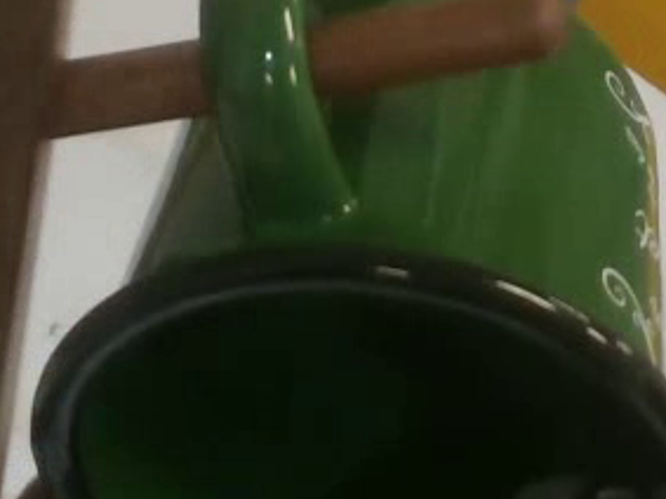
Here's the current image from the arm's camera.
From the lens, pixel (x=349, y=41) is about 16.4 centimeters away.
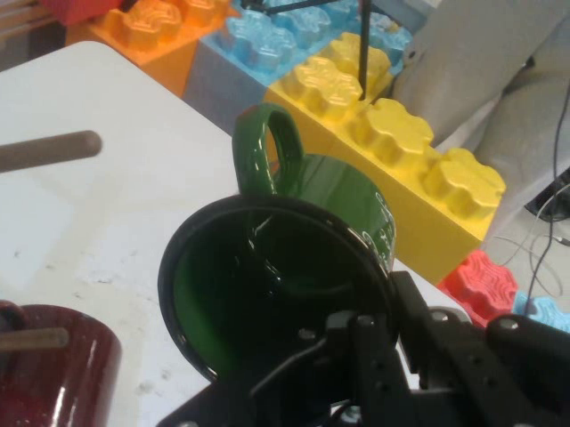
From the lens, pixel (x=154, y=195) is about 56.7 centimeters away.
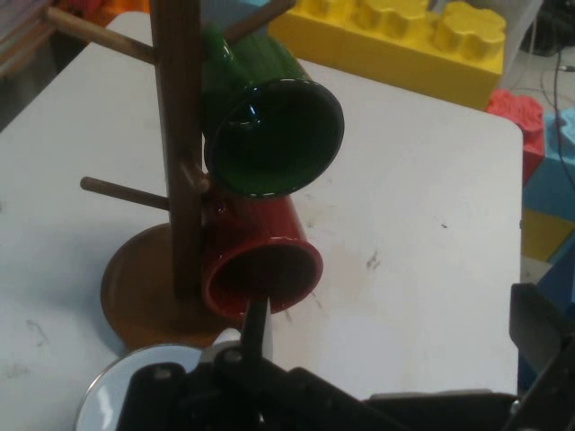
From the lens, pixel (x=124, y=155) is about 61.7 centimeters away.
